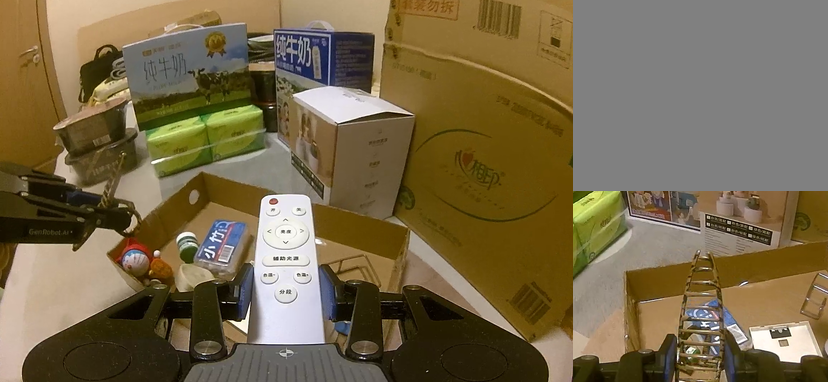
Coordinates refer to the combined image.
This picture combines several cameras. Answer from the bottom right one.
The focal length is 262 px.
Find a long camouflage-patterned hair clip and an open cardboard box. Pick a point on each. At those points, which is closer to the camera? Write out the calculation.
Long camouflage-patterned hair clip: at (700, 299), depth ≈ 14.1 cm
Open cardboard box: at (760, 265), depth ≈ 38.1 cm
Compare the depths: 14.1 < 38.1
Answer: long camouflage-patterned hair clip
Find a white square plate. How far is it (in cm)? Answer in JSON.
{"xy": [784, 339], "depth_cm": 32.4}
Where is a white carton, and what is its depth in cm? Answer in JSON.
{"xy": [750, 194], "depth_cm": 33.8}
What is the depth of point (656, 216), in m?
0.546
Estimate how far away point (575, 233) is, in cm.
39.8
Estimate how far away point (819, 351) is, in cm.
30.0
